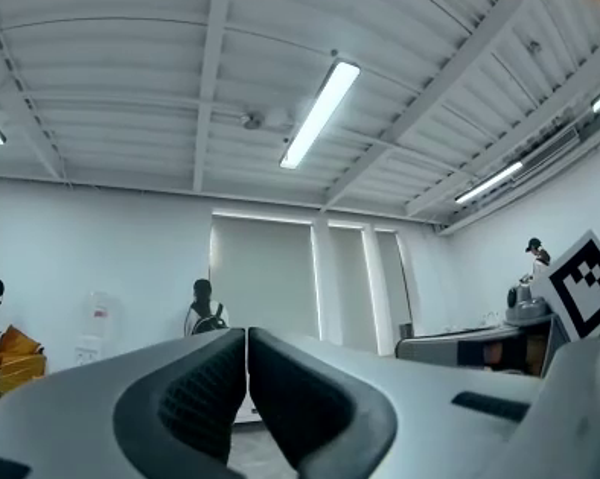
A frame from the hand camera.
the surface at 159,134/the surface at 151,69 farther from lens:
the surface at 159,134
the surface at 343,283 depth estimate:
4.07 m
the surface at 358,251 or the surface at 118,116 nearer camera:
the surface at 118,116
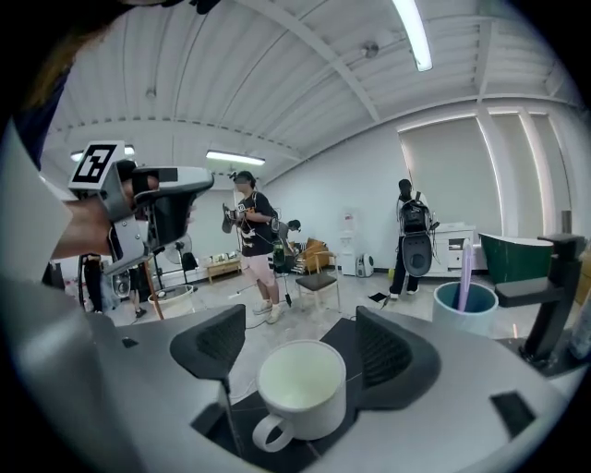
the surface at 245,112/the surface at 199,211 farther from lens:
the surface at 199,211
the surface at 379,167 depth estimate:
2.43 m
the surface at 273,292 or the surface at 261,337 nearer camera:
the surface at 261,337
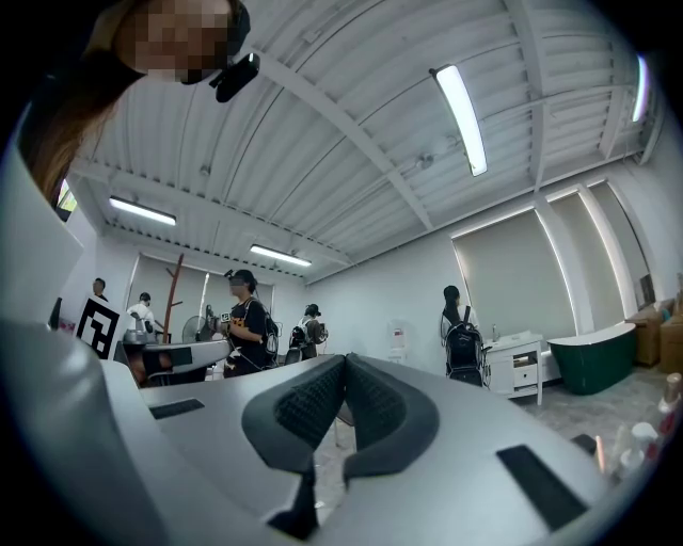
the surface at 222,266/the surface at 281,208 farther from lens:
the surface at 222,266
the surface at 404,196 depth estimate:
2.09 m
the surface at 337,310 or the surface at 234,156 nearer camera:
the surface at 234,156
